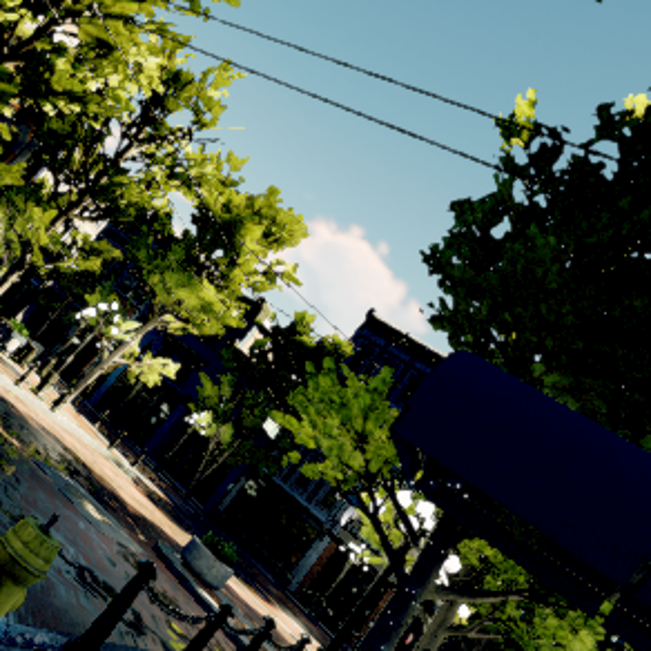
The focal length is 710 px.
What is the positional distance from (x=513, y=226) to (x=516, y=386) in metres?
3.96

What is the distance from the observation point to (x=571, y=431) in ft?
21.5

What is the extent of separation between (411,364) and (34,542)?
37747mm

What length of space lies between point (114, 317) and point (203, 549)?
30.2 ft

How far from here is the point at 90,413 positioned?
37284 millimetres

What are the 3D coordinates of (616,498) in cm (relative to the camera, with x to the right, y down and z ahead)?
(209, 124, 612)

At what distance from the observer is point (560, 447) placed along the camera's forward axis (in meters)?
6.40

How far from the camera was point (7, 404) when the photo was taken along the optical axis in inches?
602

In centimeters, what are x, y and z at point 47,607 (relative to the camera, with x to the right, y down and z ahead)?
(-251, 250, 634)

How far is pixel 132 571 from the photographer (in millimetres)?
10699

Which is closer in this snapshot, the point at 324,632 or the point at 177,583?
the point at 177,583

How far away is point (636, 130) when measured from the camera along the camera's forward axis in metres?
8.41

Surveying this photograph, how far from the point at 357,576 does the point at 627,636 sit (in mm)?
30460

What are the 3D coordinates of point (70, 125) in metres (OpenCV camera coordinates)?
(-6.76, -5.30, 17.51)

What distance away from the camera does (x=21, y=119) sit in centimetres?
1925

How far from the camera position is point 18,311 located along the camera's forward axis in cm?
5009

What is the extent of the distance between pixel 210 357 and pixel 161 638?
34365 millimetres

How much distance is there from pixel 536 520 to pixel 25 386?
18.0 metres

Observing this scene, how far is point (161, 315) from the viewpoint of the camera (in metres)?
23.2
